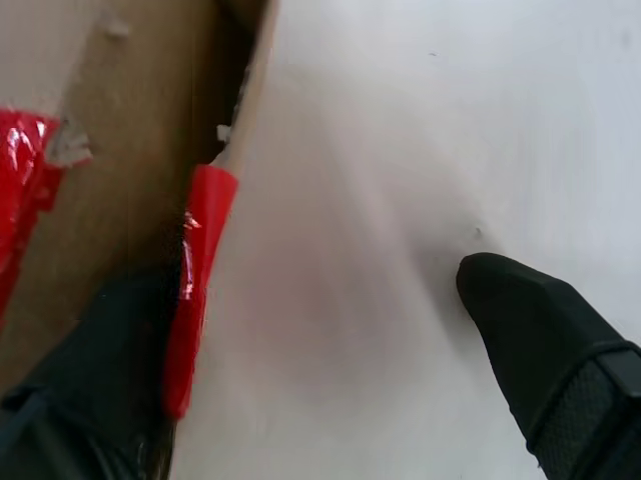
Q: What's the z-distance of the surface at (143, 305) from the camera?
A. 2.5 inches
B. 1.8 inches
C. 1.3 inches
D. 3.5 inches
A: A. 2.5 inches
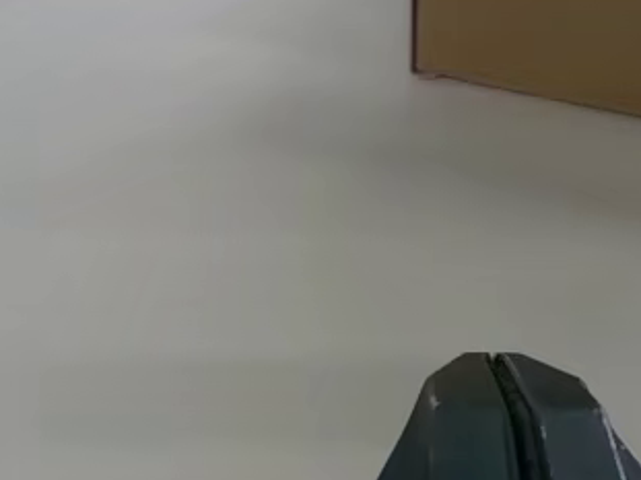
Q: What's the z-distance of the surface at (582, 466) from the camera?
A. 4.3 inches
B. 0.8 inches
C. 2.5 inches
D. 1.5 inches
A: C. 2.5 inches
